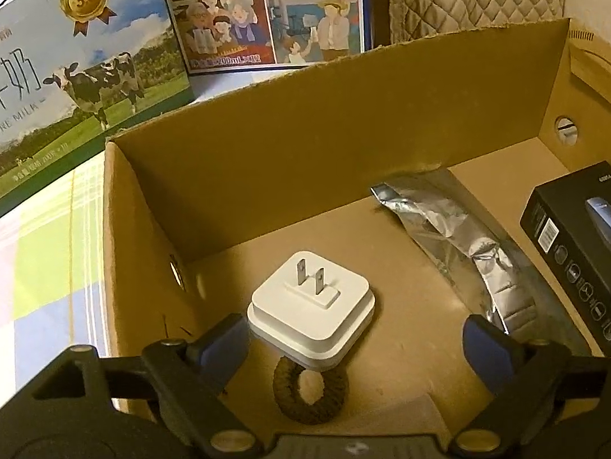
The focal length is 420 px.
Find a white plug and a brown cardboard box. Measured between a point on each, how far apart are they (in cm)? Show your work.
White plug: at (313, 307), depth ≈ 23.1 cm
Brown cardboard box: at (263, 172), depth ≈ 26.1 cm
Gap across the image ≈ 8.7 cm
Depth gap = 26.1 - 23.1 = 3.0 cm
Total distance = √(gap across the image² + depth gap²) = √(8.7² + 3.0²) = 9.2 cm
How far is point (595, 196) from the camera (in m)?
0.263
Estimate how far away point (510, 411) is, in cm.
6.7
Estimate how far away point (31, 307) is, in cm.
27.1
